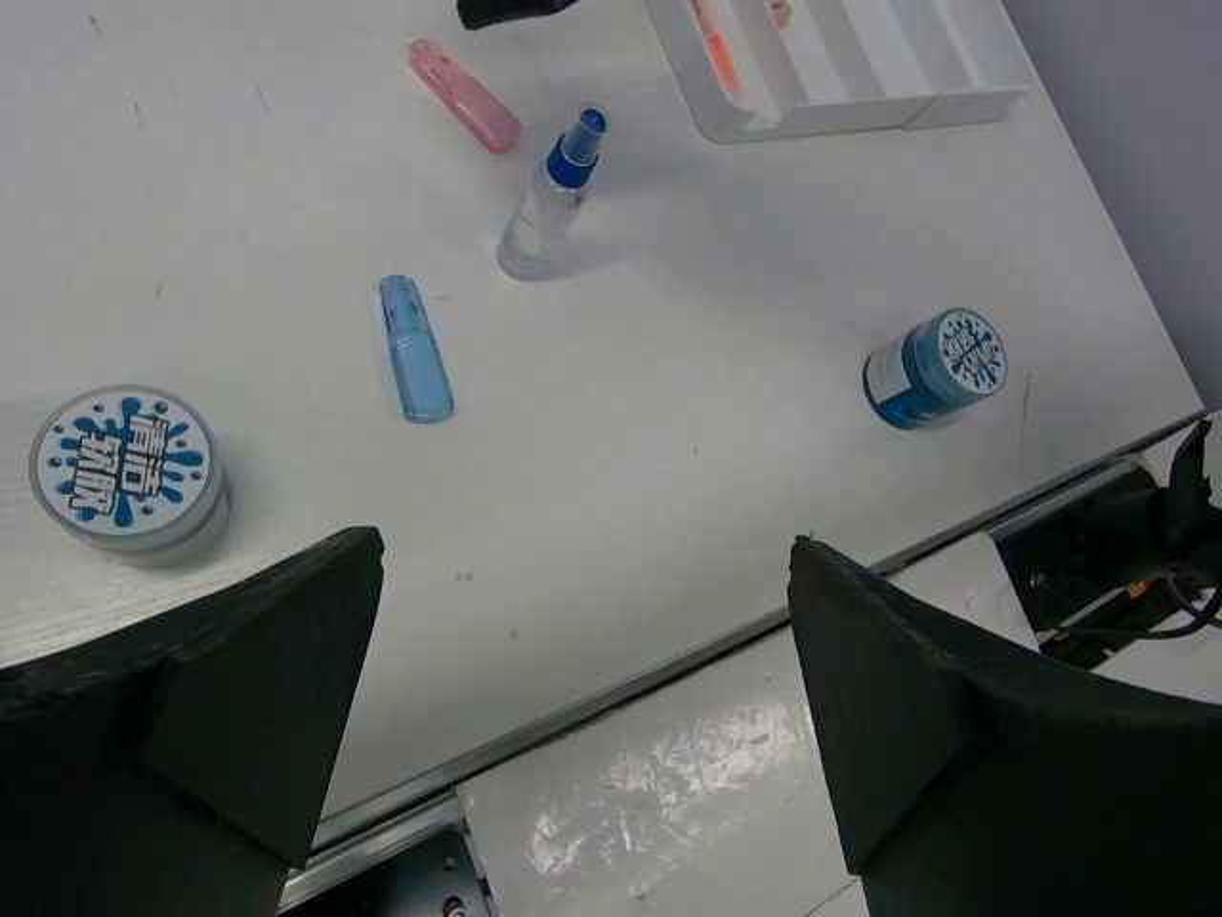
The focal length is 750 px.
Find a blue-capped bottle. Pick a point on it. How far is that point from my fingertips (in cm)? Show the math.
Where the fingertips would meet: at (580, 549), depth ≈ 14.9 cm
Blue-capped bottle: at (548, 205), depth ≈ 38.6 cm
Ahead = object depth − fingertip depth = 38.6 − 14.9 = 23.7 cm
Right of the fingertips ≈ -2.6 cm
Down from the fingertips ≈ -15.1 cm
Straight-line distance = √(ahead² + right² + down²) = √(23.7² + (-2.6)² + (-15.1)²) = 28.2 cm
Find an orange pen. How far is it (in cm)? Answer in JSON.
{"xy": [722, 62], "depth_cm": 56.8}
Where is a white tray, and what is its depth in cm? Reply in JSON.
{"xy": [854, 65], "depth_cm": 60.5}
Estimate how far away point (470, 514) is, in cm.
40.3
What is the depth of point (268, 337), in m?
0.387
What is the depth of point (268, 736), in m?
0.103
